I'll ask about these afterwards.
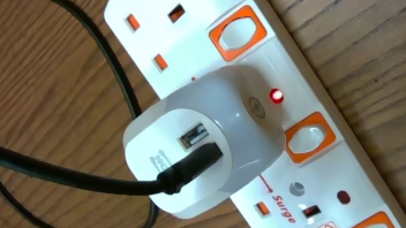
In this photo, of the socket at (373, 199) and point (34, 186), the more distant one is point (34, 186).
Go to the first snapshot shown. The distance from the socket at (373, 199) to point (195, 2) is 0.116 m.
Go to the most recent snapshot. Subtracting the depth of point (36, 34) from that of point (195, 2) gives -0.087 m.
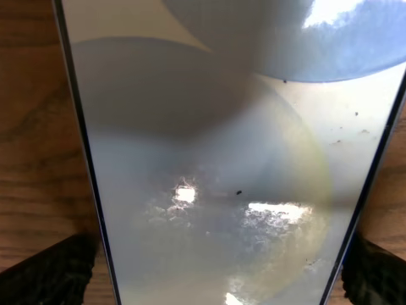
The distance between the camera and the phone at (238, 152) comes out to 0.066 m.
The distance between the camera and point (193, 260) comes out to 0.086 m.
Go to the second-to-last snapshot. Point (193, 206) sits 0.154 m from the camera.
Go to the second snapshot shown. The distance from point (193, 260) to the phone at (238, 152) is 0.041 m.
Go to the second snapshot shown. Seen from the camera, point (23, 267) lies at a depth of 0.072 m.
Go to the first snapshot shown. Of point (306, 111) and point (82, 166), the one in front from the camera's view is point (306, 111).
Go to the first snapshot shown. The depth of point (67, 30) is 0.239 m.
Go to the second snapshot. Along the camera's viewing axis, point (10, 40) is 0.068 m out.
